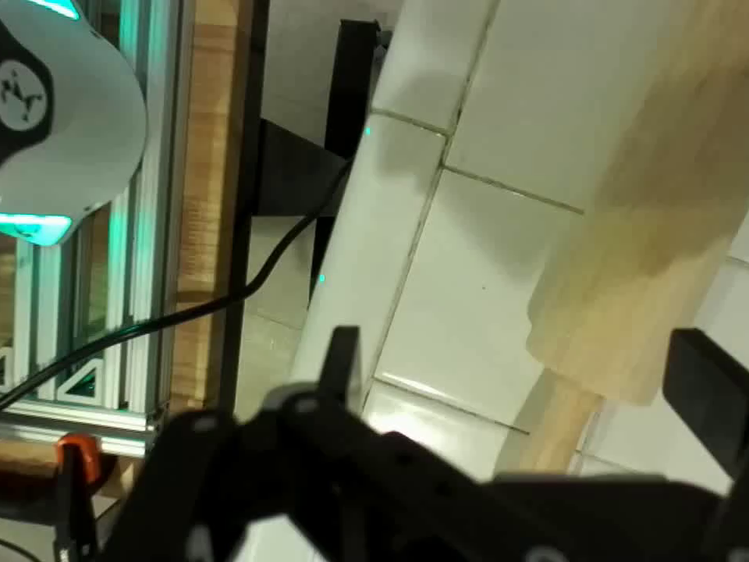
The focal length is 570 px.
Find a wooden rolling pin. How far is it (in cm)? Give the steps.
Location: (627, 278)
Edge pixels: (598, 189), (725, 254)
Size in pixels = √((725 - 598)² + (254 - 189)²) = 143 px
True size ≈ 5.3 cm
Depth = focal length · true size / size in pixels = 570 · 5.3 / 143 = 21.1 cm
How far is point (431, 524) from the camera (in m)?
0.078
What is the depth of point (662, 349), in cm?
21.7
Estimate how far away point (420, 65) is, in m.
0.265
